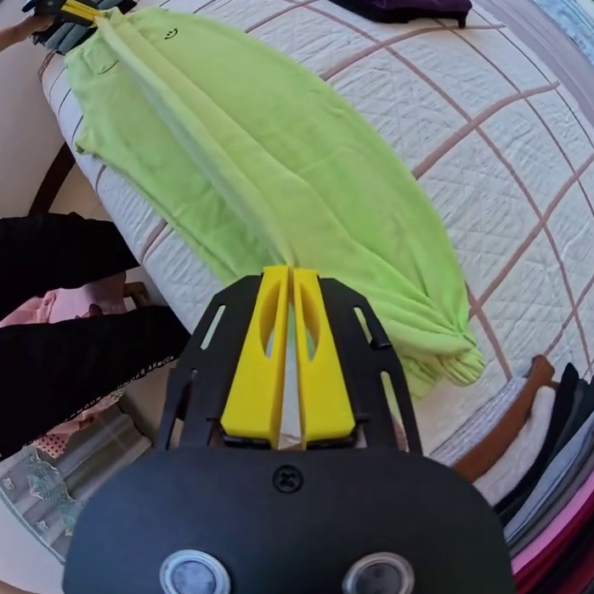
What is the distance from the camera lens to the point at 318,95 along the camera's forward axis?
0.651 ft

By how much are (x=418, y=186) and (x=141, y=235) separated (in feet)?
1.003

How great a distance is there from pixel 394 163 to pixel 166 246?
254mm

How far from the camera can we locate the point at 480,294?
21.0cm

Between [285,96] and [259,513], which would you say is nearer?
[259,513]

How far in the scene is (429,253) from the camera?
0.684 feet

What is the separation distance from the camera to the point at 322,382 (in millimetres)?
71

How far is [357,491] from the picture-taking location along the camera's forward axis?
4.1 centimetres

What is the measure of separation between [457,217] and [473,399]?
21.0 centimetres

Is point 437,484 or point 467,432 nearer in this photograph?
point 437,484

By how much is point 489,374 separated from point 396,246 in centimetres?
19.2

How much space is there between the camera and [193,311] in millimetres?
249

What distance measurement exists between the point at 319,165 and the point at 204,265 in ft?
0.505

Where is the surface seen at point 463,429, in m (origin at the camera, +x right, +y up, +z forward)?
(0.207, -0.162, 0.224)

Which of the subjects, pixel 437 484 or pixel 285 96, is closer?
pixel 437 484

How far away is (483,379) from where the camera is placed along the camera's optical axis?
0.219 m

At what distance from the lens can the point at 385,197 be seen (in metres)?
0.206

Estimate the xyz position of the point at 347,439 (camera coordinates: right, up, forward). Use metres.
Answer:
(0.015, -0.040, 0.060)

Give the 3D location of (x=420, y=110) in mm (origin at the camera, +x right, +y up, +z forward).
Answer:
(137, 207, 195)

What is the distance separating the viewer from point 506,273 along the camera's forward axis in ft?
0.669

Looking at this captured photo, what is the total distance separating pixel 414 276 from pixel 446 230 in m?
0.061
